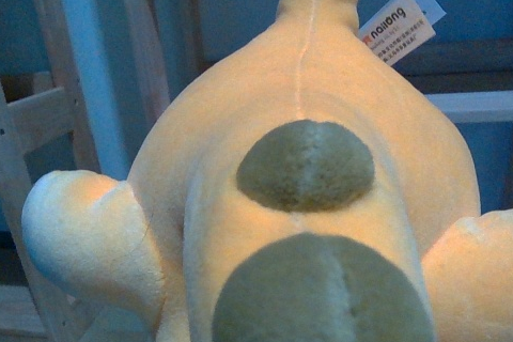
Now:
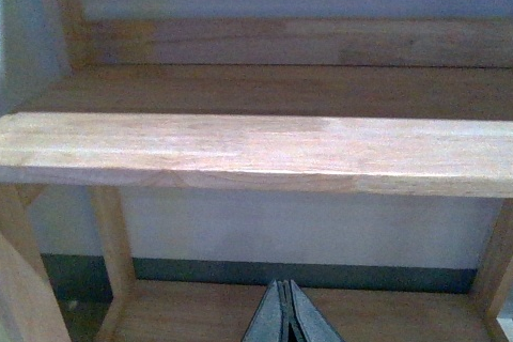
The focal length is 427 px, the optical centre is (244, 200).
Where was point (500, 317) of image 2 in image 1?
out of view
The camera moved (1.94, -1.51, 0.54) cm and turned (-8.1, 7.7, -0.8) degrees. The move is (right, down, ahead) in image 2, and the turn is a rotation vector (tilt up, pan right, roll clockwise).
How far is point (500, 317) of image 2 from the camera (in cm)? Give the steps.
Match in image 1: out of view, so can't triangulate
Estimated depth: about 71.5 cm
